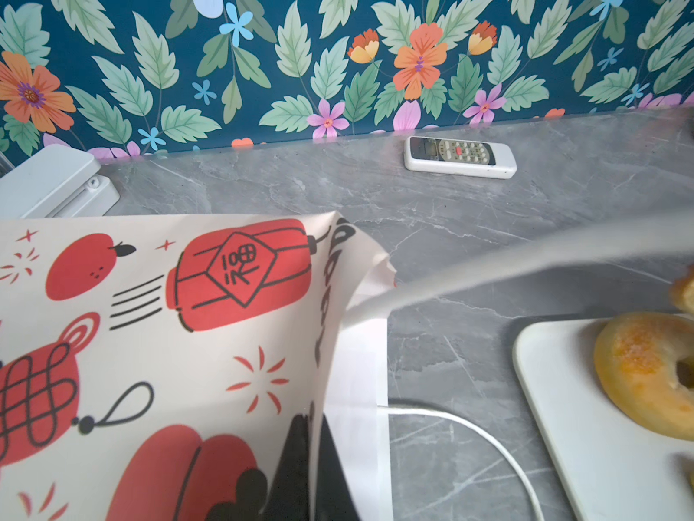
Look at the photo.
Query: I want to know how far the bagel located at 650,378 is from the point at 179,56. In millimetres, please.
Result: Approx. 513 millimeters
Query: What's the depth to the point at 74,406 (millimetres)?
Result: Approx. 119 millimeters
Query: How far away from the viewer does the bagel located at 650,378 sit (millimetres)?
Result: Approx. 224 millimeters
